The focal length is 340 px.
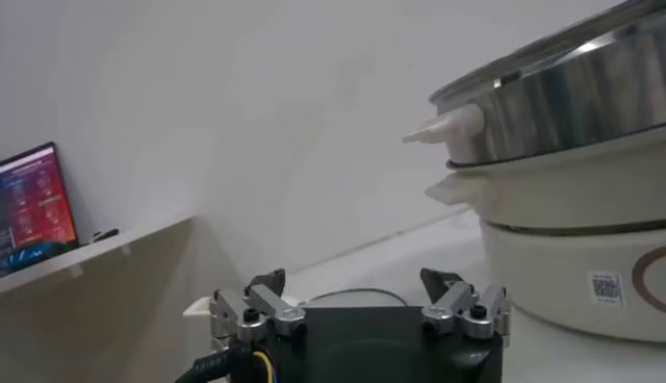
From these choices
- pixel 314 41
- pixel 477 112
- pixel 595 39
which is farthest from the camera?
pixel 314 41

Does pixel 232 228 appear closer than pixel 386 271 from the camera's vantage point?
No

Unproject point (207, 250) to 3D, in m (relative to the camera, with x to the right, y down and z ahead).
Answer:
(-0.297, 0.128, 0.785)

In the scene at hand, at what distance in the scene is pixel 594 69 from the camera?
7.69 inches

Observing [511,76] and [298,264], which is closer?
[511,76]

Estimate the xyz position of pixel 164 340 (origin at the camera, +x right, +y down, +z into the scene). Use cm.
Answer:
(-41.5, 35.3, 81.9)

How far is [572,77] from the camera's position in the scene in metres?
0.202

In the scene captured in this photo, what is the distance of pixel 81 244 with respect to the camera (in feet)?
2.622

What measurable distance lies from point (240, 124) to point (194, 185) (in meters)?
0.176

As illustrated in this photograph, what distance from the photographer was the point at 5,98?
783 mm

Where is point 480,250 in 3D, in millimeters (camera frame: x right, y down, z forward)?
(217, 84, 514)

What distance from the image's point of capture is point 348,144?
2.394ft

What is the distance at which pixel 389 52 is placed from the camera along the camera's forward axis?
0.701 m

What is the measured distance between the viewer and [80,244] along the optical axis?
2.615ft

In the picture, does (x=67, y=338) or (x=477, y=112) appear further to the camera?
(x=67, y=338)

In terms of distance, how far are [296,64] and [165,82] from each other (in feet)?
0.962

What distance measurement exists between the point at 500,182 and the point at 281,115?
1.829 ft

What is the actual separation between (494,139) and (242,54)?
627mm

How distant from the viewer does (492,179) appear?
26.4 centimetres

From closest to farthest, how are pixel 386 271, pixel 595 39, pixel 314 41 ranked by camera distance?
pixel 595 39, pixel 386 271, pixel 314 41

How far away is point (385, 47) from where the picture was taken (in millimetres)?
701

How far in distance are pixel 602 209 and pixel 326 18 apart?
64.6 centimetres

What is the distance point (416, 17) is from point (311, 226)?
0.486 metres
